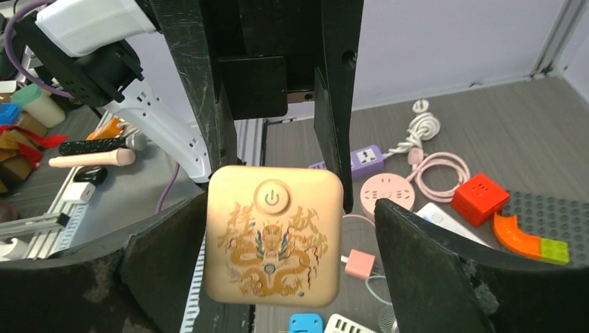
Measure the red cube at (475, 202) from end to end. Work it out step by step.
Actual span ≈ 7.8 cm
Opposite edges: (462, 216), (494, 182)
Span in the image = √((494 − 462)² + (216 − 182)²) = 47 px
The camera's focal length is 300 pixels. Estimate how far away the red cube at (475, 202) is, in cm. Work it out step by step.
Distance = focal length × actual span ÷ span in the image = 300 × 7.8 ÷ 47 = 49.8 cm
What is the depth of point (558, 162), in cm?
56.6
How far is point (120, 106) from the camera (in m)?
0.43
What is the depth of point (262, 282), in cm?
12.0
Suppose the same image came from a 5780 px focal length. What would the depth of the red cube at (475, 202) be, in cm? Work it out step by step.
Distance = focal length × actual span ÷ span in the image = 5780 × 7.8 ÷ 47 = 959.2 cm
